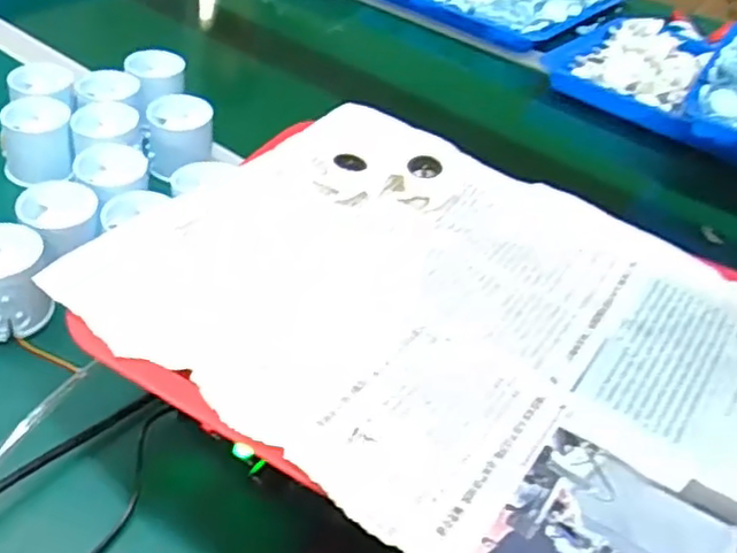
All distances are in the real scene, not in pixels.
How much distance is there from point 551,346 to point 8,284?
0.999ft

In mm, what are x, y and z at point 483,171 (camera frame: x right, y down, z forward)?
(71, -66, 482)

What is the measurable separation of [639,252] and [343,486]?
9.76 inches

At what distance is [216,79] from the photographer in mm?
1291

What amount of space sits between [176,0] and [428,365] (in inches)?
39.64

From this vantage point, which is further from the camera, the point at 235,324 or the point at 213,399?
the point at 235,324

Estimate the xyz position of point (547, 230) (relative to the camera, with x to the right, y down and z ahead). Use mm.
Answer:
(105, -28, 463)

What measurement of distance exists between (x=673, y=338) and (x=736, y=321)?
0.043 m

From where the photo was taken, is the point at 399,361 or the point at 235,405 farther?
the point at 399,361

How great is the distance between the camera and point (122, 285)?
1.171ft

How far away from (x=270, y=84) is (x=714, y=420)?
1.077 metres

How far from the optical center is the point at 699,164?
2.657 feet

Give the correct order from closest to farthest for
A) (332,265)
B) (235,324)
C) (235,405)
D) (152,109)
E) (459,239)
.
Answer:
(235,405) < (235,324) < (332,265) < (459,239) < (152,109)

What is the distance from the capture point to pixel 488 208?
468 millimetres

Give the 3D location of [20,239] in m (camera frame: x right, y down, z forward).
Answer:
(-0.219, -0.023, 0.441)

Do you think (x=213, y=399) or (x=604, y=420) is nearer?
(x=213, y=399)

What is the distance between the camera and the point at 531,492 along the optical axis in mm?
320

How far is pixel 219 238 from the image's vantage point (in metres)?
0.401

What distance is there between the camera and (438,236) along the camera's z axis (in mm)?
452

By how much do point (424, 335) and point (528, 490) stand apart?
0.094 m

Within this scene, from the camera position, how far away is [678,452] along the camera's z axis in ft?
1.168

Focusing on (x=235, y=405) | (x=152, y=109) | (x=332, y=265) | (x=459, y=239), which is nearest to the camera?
(x=235, y=405)

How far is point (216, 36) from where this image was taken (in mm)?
1254
